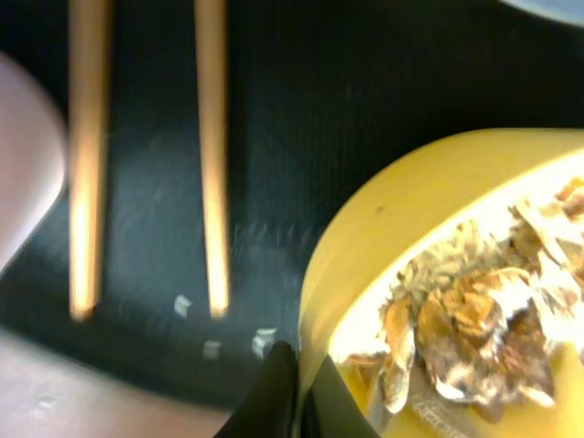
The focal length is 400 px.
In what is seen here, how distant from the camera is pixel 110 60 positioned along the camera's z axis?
0.105 m

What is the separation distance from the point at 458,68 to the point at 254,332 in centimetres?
11.2

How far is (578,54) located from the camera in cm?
9.9

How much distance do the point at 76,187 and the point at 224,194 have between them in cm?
4.7

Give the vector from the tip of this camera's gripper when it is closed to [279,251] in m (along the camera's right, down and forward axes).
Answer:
(-0.005, -0.024, 0.038)

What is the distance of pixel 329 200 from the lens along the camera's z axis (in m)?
0.123

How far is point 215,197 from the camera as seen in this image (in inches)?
4.87

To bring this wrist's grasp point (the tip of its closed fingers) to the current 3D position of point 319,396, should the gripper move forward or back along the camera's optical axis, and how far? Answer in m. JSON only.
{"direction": "back", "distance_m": 0.028}

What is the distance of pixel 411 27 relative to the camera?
0.098 metres

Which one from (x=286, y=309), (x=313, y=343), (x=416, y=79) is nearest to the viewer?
(x=313, y=343)

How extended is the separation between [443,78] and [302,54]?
0.038 metres

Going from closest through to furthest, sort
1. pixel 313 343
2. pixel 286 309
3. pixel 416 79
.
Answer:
pixel 313 343, pixel 416 79, pixel 286 309

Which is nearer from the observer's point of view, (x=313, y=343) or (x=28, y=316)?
(x=313, y=343)

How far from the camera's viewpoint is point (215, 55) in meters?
0.103

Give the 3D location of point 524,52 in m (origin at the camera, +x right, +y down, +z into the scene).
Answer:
(0.060, -0.043, 0.100)

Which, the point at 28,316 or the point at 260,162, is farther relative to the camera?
the point at 28,316

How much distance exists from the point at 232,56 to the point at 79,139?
0.170ft

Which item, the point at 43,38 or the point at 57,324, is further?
the point at 57,324

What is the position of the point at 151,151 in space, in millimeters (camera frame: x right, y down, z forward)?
(-42, -20, 117)

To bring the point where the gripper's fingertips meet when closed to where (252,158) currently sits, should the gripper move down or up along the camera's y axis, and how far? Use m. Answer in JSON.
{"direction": "up", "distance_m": 0.052}

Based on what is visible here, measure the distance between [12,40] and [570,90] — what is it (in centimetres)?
14.9

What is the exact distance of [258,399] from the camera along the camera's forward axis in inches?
2.57

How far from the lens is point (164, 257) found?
136 mm

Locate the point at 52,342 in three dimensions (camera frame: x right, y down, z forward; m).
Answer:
(-0.097, 0.050, 0.160)

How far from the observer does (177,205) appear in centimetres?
12.6

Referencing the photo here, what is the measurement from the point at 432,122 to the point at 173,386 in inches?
5.67

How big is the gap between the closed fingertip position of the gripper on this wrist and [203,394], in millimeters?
92
